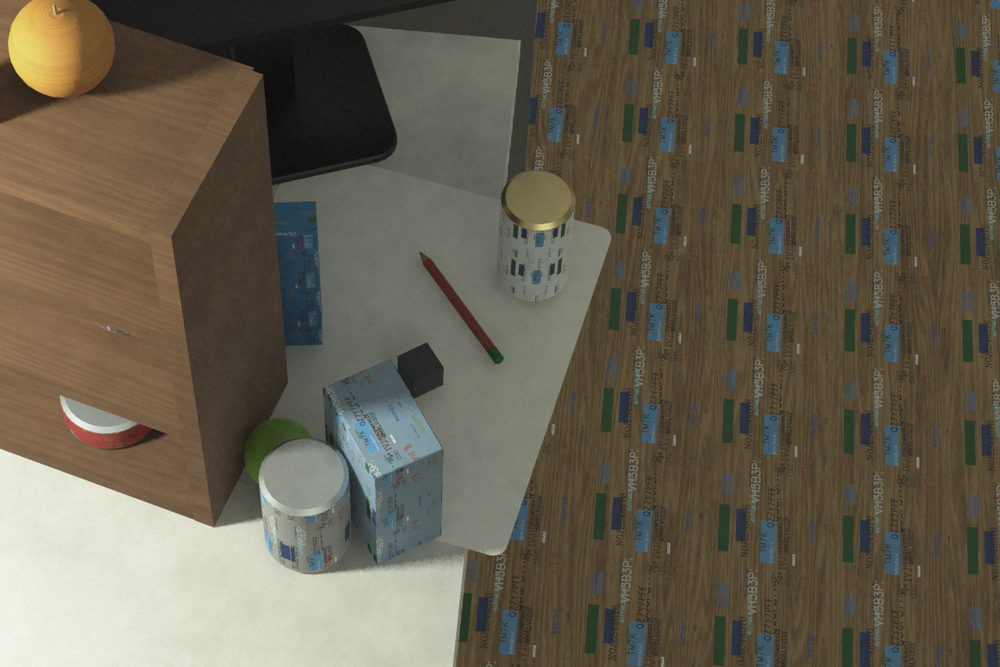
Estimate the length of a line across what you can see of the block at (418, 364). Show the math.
Actual size ≈ 4.0 cm
Edges: (411, 350), (431, 390)
Size in the image = √((431 − 411)² + (390 − 350)²) = 45 px
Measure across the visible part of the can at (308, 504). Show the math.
Actual size ≈ 7.2 cm
Edges: (261, 507), (349, 502)
Size in the image = √((349 − 261)² + (507 − 502)²) = 88 px
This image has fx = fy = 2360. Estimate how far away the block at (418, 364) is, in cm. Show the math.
Depth = focal length × actual size ÷ size in the image = 2360 × 4.0 ÷ 45 = 209.8 cm
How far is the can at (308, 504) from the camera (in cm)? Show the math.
Depth = focal length × actual size ÷ size in the image = 2360 × 7.2 ÷ 88 = 193.1 cm
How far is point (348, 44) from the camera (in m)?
2.31
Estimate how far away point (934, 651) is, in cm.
303.4
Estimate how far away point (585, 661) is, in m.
3.01
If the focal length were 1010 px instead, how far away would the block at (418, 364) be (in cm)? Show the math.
Depth = focal length × actual size ÷ size in the image = 1010 × 4.0 ÷ 45 = 89.8 cm
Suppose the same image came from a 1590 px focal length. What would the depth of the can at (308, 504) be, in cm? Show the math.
Depth = focal length × actual size ÷ size in the image = 1590 × 7.2 ÷ 88 = 130.1 cm
